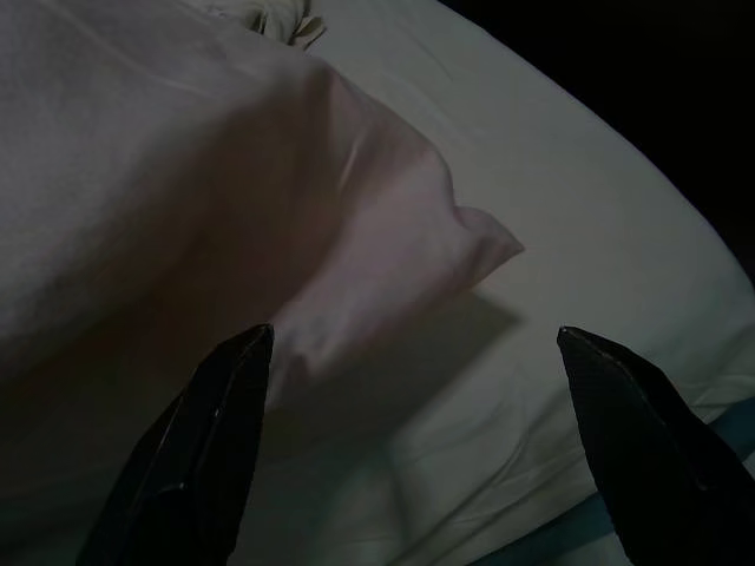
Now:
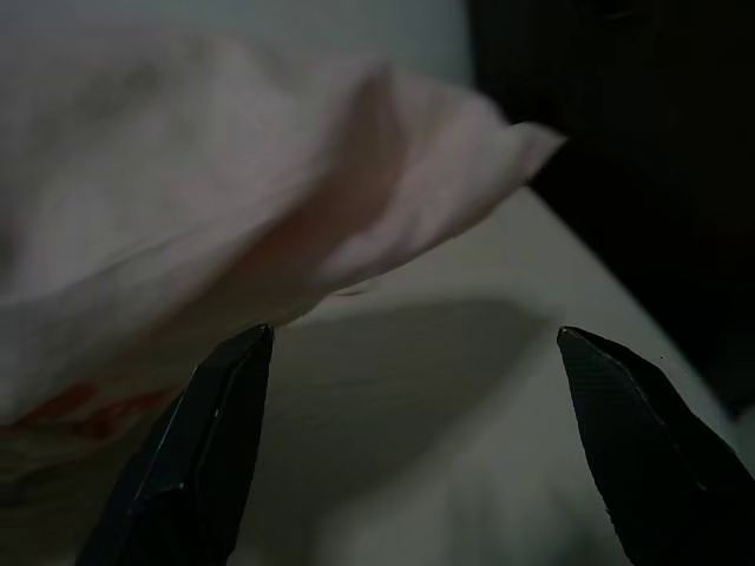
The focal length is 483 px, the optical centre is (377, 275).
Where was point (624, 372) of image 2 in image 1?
on the gripper
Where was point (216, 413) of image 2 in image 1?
on the gripper
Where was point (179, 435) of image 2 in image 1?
on the gripper
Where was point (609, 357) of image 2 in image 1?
on the gripper
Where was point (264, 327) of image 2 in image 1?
on the gripper
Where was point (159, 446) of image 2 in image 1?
on the gripper
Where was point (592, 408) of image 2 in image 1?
on the gripper
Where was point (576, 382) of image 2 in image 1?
on the gripper
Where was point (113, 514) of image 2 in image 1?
on the gripper
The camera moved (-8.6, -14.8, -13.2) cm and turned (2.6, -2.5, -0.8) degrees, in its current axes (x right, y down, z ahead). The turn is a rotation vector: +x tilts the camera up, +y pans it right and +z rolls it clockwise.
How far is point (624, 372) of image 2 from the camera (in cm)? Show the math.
Match in image 1: it moves with the camera, so can't triangulate
Estimated depth: about 8.9 cm
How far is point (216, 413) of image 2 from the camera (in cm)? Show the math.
Match in image 1: it moves with the camera, so can't triangulate
Estimated depth: about 7.8 cm
